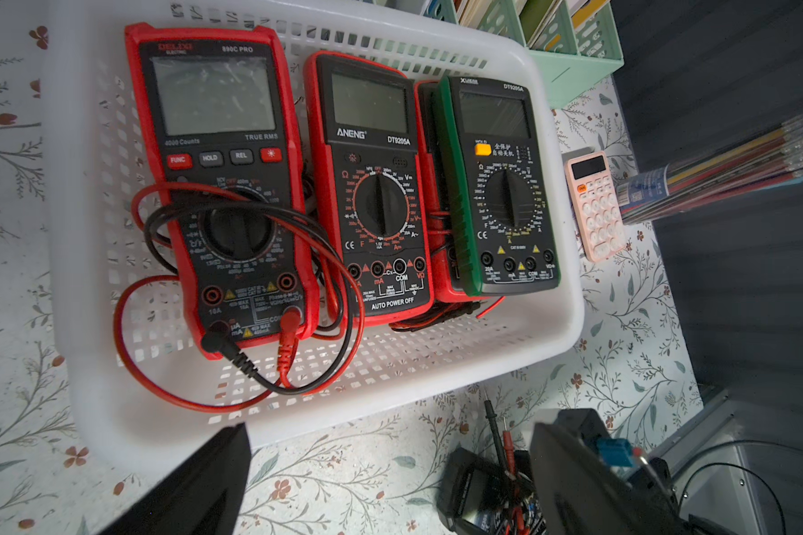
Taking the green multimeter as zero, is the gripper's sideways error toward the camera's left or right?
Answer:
left
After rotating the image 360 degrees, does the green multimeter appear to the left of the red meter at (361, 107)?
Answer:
no
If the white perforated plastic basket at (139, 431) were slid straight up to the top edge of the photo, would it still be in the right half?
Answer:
no
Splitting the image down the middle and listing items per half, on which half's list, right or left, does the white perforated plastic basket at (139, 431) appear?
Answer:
left
